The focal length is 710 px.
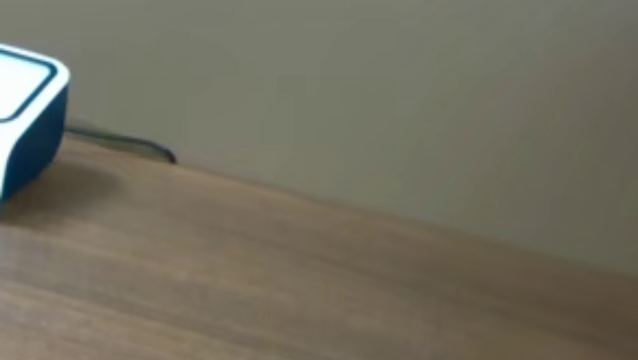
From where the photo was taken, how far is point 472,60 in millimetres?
594

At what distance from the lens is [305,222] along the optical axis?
0.599m

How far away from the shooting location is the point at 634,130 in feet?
2.008

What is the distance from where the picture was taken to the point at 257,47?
59.9 cm

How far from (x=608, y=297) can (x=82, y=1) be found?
0.507 metres

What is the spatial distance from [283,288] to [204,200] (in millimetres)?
132

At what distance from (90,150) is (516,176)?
374mm

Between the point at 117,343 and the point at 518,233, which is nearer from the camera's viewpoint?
the point at 117,343

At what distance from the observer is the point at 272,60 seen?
23.73 inches

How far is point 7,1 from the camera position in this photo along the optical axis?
593 millimetres

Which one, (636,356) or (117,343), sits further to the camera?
(636,356)

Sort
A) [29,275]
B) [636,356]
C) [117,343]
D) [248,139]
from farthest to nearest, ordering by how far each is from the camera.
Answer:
[248,139]
[636,356]
[29,275]
[117,343]

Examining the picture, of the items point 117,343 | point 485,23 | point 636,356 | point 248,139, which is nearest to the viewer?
point 117,343

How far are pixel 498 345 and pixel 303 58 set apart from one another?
27.4cm

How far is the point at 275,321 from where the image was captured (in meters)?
0.458

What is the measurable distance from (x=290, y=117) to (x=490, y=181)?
18.2cm

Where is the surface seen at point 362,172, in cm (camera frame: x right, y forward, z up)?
(3.7, 64.0, 0.7)

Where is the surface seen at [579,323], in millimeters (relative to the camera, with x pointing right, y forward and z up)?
(196, 560, -109)

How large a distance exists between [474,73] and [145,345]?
0.350 meters

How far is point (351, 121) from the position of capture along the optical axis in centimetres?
62.1

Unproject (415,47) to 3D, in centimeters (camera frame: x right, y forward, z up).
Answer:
(7.7, 59.2, 10.8)

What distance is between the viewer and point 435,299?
0.538 metres

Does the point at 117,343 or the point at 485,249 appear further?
the point at 485,249
